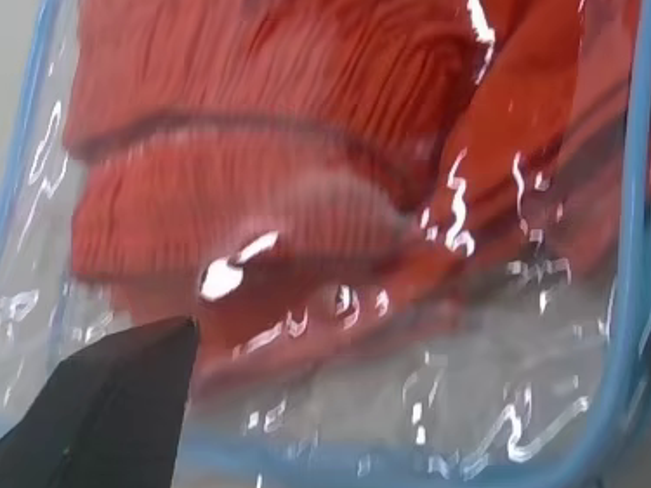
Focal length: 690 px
In this image, the depth of the spot at pixel [183, 132] is roughly 15 cm.
Between the spot at pixel [75, 367] and the spot at pixel [393, 151], the one closer to the camera is the spot at pixel [75, 367].
As far as I can tell, the spot at pixel [606, 382] is 10 cm from the camera.
In the real scene, the spot at pixel [183, 132] and the spot at pixel [247, 299] are separated by 4 cm, point to point.
The depth of the spot at pixel [247, 299] is 14 cm.
Measured point to point, the spot at pixel [412, 289] and the spot at pixel [75, 367] are 7 cm apart.
